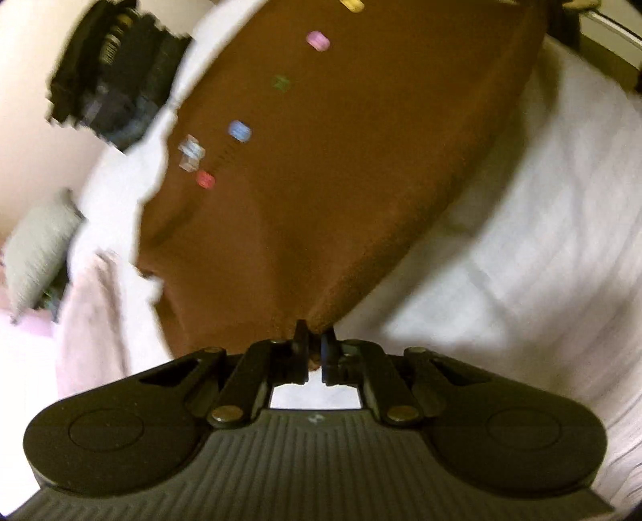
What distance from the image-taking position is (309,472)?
0.045 meters

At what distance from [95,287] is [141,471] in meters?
0.560

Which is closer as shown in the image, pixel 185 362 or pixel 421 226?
pixel 185 362

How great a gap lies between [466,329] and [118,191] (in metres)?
0.797

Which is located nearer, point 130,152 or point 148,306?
point 148,306

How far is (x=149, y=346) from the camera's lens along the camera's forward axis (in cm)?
34.0

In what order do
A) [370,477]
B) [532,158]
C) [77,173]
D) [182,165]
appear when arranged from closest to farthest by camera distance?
[370,477] → [532,158] → [182,165] → [77,173]

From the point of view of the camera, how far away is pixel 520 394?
6.0 centimetres

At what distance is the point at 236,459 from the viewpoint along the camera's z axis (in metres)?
0.047

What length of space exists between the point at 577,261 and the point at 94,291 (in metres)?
0.641

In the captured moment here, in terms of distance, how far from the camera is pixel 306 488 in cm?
4.1

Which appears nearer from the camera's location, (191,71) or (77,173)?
(191,71)

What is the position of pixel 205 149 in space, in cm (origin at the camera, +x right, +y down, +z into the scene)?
(-13.7, -13.8, 31.4)

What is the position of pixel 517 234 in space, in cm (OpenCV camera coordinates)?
(9.6, -1.6, 12.4)

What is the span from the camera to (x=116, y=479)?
3.4cm

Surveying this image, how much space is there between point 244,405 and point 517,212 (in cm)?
14.6

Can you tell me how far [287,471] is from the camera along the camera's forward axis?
0.148 ft

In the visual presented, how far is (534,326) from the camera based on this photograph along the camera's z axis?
110mm

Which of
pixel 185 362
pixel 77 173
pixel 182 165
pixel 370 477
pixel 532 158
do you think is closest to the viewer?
pixel 370 477

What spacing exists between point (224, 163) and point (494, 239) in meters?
0.256

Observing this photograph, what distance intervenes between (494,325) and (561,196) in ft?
0.243

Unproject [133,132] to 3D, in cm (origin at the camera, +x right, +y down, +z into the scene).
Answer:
(-46.8, -33.4, 57.8)

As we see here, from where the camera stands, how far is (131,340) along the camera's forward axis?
387 mm
